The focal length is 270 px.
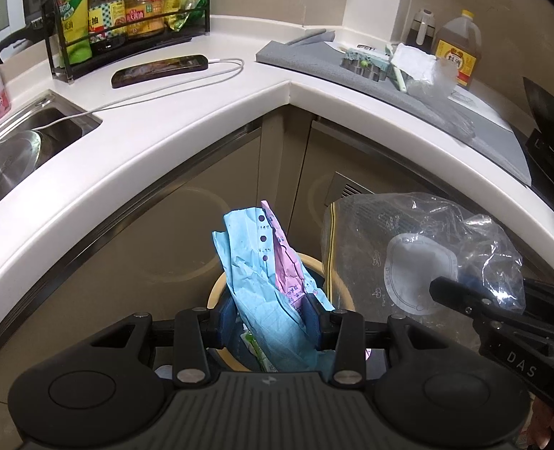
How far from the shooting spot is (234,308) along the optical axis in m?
0.126

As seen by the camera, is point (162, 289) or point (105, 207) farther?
point (162, 289)

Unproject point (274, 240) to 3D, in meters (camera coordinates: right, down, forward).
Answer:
(-0.001, 0.008, 0.142)

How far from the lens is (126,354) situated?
60 millimetres

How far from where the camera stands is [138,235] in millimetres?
263

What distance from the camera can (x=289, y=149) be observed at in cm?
45.6

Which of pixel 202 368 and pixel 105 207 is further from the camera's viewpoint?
pixel 105 207

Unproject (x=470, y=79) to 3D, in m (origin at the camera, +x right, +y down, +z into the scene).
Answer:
(0.532, -0.405, 0.507)

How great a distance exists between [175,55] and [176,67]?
0.150m

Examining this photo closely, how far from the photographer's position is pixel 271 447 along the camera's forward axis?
0.121 feet

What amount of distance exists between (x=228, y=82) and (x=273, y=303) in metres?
0.302

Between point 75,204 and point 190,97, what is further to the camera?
point 190,97

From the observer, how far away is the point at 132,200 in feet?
0.763

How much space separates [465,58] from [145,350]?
83.4 cm

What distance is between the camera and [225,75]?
0.337 meters

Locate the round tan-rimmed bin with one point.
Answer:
(215, 292)

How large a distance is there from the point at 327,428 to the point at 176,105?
30.6cm

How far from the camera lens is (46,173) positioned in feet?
0.579
